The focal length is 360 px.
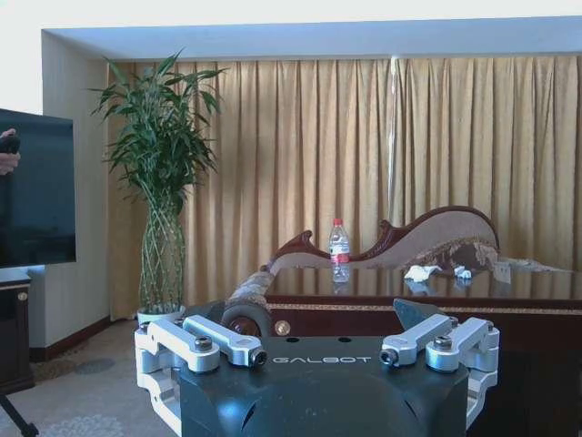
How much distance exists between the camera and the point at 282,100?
123.67 inches

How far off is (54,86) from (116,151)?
0.771 metres

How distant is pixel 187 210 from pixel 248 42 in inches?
58.16

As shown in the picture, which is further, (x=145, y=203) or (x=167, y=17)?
(x=145, y=203)

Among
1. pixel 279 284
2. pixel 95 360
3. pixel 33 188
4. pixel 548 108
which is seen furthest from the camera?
pixel 548 108

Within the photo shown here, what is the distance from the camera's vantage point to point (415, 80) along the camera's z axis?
3114 millimetres

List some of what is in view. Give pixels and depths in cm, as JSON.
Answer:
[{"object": "bottle", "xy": [338, 250], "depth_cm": 117.6}]

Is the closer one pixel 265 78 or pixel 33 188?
pixel 33 188

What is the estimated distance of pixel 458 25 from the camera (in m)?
2.410

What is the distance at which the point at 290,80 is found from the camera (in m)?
3.133

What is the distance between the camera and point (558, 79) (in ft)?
10.046

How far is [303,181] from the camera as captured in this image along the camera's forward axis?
10.366ft

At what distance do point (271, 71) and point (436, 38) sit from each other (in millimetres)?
1346

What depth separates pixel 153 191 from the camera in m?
2.462

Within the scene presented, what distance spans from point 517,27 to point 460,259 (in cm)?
164.0

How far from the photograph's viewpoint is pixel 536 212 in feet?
10.183

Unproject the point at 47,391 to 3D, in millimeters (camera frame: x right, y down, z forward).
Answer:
(-1442, 984, 2084)

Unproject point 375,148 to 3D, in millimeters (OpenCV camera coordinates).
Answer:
(704, -640, 3083)
